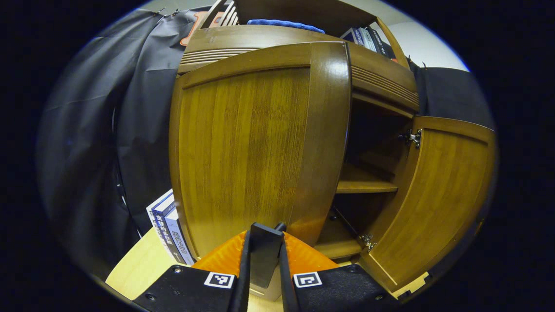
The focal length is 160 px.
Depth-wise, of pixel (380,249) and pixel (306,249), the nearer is pixel (306,249).
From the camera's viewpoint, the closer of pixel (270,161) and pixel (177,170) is pixel (270,161).
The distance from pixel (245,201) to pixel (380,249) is 43.0 cm.
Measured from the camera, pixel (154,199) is 51.0 cm away.
